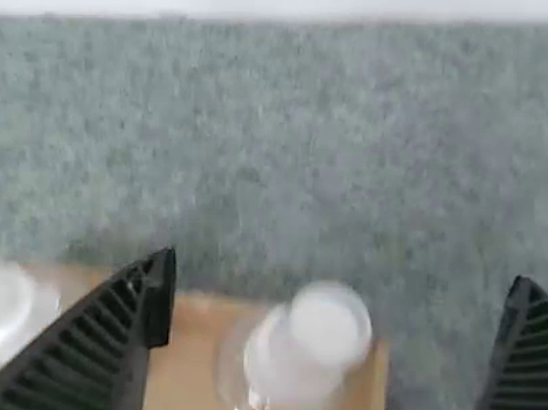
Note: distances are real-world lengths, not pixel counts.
the spot at pixel (376, 351) distance from the spot at pixel (465, 239): 10.3 cm
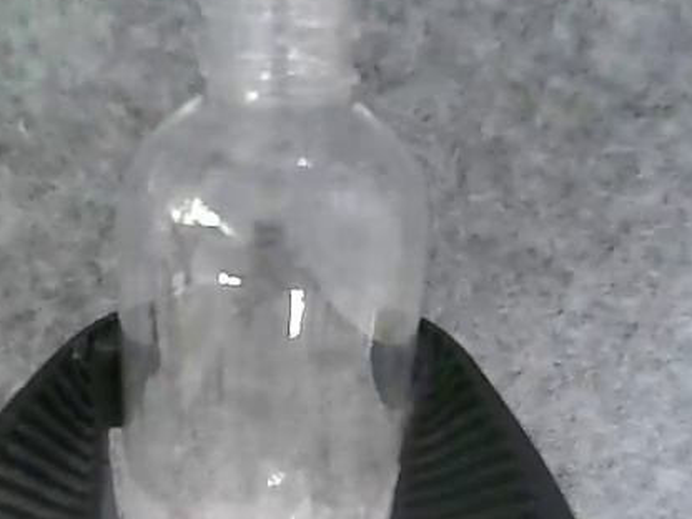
the spot at pixel (691, 340) distance from the spot at pixel (37, 273): 11.5 cm
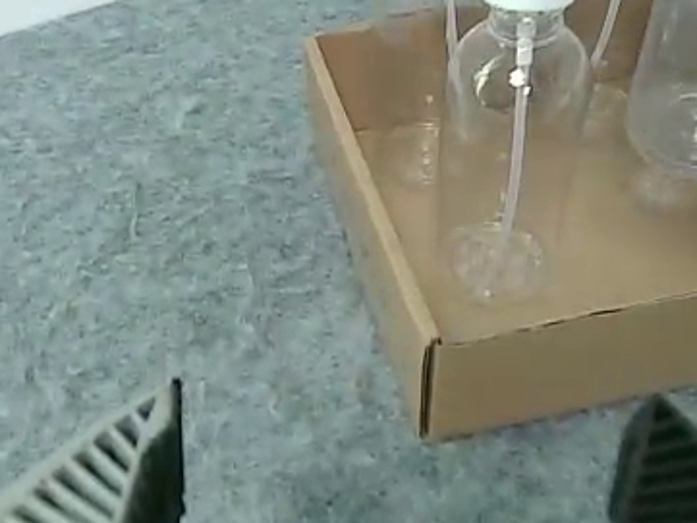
the cardboard box at (587, 350) distance from the spot at pixel (535, 130): 6.3 cm
